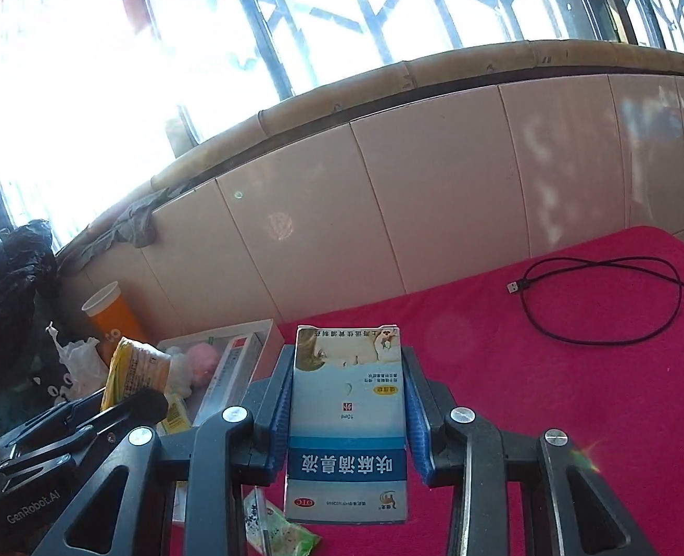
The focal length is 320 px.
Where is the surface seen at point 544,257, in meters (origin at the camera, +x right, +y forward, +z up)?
(0.295, 0.402, 0.030)

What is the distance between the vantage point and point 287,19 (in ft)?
1.513

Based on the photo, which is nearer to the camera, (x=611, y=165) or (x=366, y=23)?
(x=611, y=165)

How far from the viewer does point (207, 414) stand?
1.075 ft

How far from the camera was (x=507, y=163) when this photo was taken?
0.360m

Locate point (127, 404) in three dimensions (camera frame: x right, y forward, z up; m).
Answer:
(-0.105, 0.123, -0.062)

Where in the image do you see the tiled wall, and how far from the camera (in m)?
(455, 189), 0.386 m

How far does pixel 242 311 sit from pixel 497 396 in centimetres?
40.2

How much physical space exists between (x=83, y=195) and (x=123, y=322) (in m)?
0.462

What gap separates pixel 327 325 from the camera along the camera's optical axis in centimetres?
46.5

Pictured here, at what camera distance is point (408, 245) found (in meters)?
0.430

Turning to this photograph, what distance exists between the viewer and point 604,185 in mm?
345

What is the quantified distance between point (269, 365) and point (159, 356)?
0.859 feet

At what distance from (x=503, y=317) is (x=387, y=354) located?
0.292 metres

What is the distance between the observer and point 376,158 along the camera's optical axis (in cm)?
38.0

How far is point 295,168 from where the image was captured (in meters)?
0.396

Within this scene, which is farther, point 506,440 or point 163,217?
point 163,217

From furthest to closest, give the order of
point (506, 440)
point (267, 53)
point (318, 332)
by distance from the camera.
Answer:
point (267, 53)
point (318, 332)
point (506, 440)
